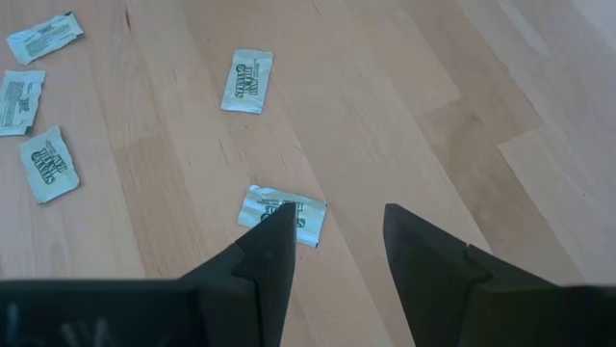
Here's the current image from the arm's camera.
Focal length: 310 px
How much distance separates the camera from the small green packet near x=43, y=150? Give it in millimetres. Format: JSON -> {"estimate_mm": 247}
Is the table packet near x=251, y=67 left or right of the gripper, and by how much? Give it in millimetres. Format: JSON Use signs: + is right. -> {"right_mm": -60}
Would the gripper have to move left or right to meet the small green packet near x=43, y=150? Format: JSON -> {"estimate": "left"}
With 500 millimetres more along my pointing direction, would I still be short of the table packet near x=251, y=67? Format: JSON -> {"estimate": false}
